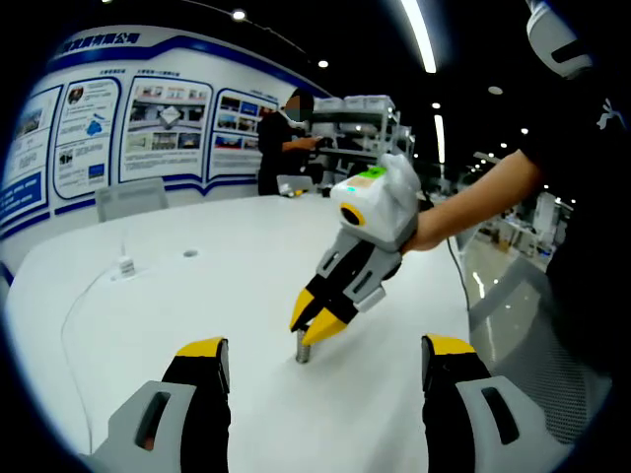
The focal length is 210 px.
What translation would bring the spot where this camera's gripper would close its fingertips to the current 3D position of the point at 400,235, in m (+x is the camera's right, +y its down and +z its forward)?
(0.069, -0.064, 0.066)

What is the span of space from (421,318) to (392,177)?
279 millimetres

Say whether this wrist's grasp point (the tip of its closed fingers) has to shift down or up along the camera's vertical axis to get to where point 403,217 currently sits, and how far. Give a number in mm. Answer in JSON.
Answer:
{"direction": "up", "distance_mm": 80}

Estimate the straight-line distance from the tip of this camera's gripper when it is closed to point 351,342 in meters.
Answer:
0.18

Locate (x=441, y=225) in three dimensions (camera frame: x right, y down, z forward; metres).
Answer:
(0.138, -0.019, 0.213)

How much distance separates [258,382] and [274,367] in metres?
0.03

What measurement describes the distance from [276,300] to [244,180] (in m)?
2.48

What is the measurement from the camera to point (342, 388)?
0.632ft

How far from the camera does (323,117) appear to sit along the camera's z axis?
2755mm

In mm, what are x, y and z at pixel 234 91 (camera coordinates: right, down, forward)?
(-1015, -1750, 1812)

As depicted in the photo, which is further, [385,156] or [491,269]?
[491,269]

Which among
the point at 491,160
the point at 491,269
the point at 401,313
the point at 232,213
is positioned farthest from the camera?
the point at 491,160

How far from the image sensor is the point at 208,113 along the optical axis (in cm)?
169.8

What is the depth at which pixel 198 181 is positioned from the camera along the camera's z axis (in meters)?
1.93

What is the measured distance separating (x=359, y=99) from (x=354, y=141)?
0.61 meters

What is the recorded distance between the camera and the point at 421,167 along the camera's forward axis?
4830 millimetres

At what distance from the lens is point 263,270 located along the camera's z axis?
1.398 feet

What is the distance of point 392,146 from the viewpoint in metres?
2.76

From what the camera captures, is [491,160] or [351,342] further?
[491,160]

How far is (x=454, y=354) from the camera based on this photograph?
2.88 inches

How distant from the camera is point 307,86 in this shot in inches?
107.10

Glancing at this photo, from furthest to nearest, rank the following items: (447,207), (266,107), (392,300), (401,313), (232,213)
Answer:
(266,107) > (232,213) > (392,300) > (401,313) > (447,207)

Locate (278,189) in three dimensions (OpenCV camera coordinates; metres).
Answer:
(-0.339, -0.410, 1.595)

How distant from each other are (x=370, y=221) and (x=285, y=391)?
0.20m

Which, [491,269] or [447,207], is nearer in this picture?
[447,207]

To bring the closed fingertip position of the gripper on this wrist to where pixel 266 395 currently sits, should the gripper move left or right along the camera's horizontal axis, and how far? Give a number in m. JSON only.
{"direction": "left", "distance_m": 0.061}

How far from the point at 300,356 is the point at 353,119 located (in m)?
3.06
